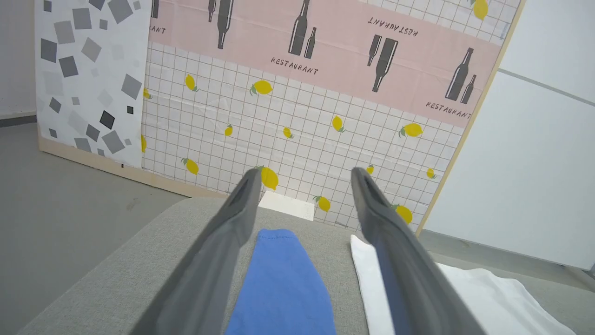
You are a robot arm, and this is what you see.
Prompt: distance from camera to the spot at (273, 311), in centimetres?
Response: Approx. 26.2 cm

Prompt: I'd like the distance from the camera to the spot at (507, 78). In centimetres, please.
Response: Approx. 95.2 cm

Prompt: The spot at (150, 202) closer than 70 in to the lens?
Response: Yes

